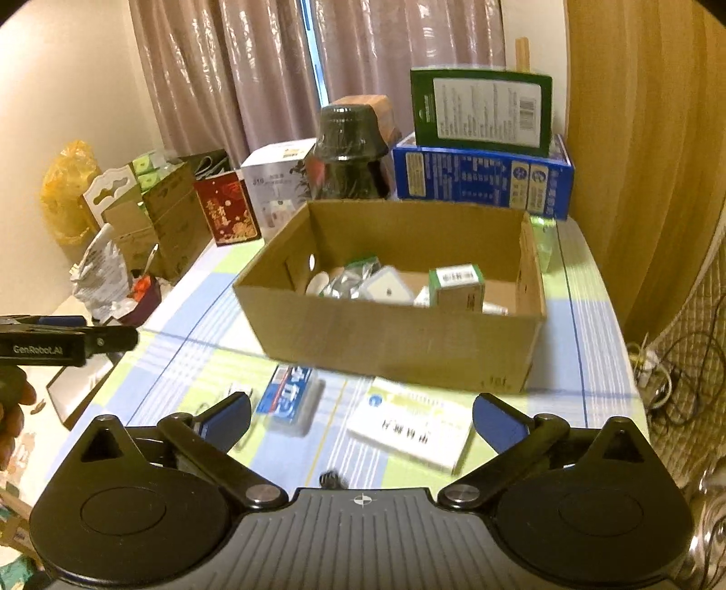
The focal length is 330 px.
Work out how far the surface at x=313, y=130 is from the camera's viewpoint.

~1442 mm

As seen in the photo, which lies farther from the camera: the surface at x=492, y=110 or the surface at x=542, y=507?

The surface at x=492, y=110

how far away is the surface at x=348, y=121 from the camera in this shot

~458 mm

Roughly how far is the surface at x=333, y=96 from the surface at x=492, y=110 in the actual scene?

~1173 mm

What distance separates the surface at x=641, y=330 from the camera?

~754 mm

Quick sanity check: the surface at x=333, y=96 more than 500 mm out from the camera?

Yes

